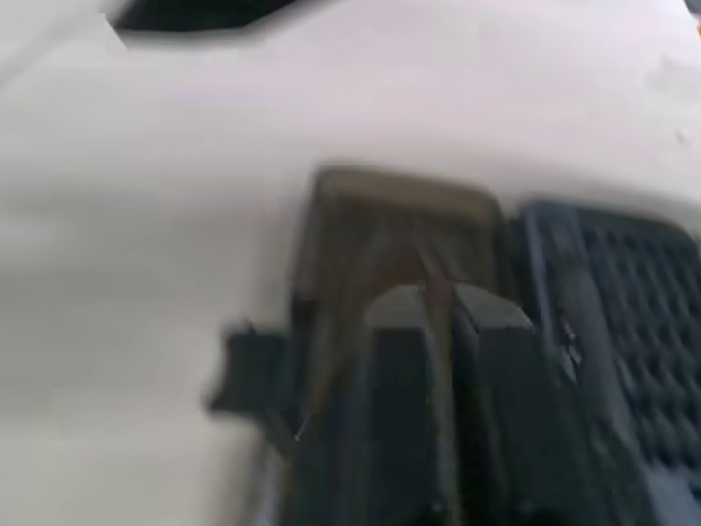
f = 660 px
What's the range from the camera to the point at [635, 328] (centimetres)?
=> approx. 22 cm
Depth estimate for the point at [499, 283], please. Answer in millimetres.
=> approx. 244 mm
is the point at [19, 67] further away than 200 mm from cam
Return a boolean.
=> true
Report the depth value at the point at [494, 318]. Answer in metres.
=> approx. 0.08 m
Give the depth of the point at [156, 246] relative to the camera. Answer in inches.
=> approx. 9 in
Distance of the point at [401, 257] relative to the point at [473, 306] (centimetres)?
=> approx. 16 cm
